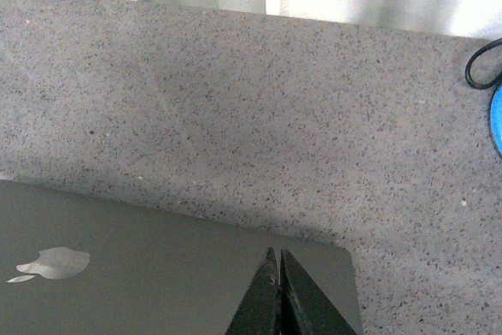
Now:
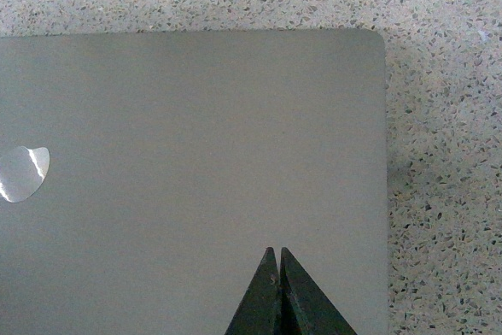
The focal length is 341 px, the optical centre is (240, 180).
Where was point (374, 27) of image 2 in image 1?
[344, 238]
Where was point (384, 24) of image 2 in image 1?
[351, 236]
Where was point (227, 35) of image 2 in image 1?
[238, 224]
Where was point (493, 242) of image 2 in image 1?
out of view
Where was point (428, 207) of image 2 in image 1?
out of view
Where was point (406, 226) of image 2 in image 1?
out of view
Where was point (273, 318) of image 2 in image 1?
on the gripper
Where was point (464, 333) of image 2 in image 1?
out of view
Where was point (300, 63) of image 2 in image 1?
hidden
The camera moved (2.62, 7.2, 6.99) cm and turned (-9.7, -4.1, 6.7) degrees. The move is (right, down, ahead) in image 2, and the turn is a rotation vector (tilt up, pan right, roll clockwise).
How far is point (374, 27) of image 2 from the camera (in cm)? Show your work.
Same point in image 1: (344, 238)
Lens distortion: small
With the camera's turn undone = (344, 238) rotated by (9.7, 4.1, -6.7) degrees = (373, 166)
Disparity in y = 166 − 27 = 139 px
Pixels from centre = 166 − 180 = -14 px
Depth = (focal length × move down − pixels from centre × move ahead) ÷ disparity = (341 × 7.2 − (-14) × 6.99) ÷ 139 = (2455.2 − (-97.86)) ÷ 139 = 2553.06 ÷ 139 = 18.4 cm
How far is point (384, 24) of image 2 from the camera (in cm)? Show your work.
Same point in image 1: (351, 236)
Lens distortion: small
With the camera's turn undone = (351, 236) rotated by (9.7, 4.1, -6.7) degrees = (380, 164)
Disparity in y = 164 − 24 = 140 px
Pixels from centre = 164 − 180 = -16 px
Depth = (focal length × move down − pixels from centre × move ahead) ÷ disparity = (341 × 7.2 − (-16) × 6.99) ÷ 140 = (2455.2 − (-111.84)) ÷ 140 = 2567.04 ÷ 140 = 18.3 cm
